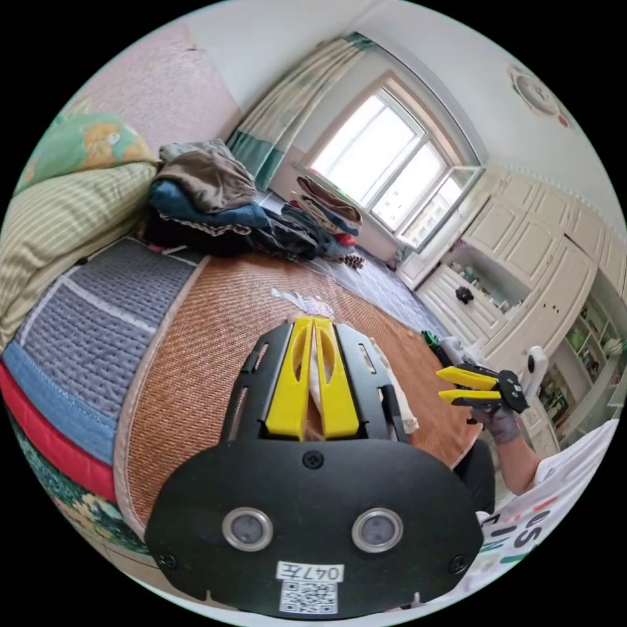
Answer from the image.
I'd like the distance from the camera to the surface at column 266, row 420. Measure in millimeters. Looks like 63 mm.
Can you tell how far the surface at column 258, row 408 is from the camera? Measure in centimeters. I'd estimate 6.7 cm.
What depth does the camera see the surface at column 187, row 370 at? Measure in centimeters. It's about 21.0 cm away.
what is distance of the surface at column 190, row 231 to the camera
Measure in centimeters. 33.8 cm.
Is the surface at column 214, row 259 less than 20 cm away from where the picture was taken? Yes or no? No
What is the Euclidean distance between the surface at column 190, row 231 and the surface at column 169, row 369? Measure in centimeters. Estimated: 31.9 cm.
